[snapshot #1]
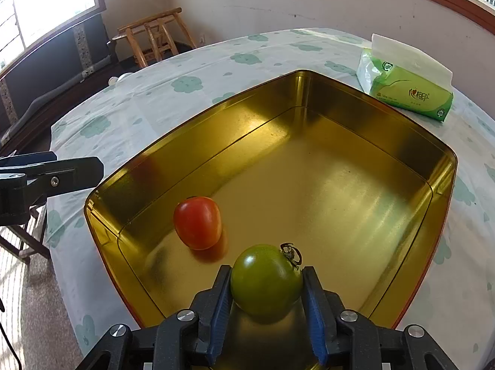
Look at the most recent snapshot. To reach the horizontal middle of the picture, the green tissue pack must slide left.
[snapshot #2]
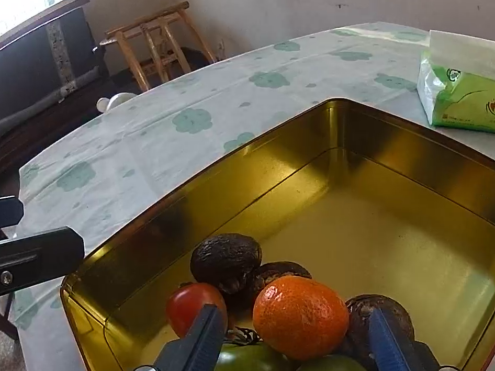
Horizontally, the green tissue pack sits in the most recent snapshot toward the right.
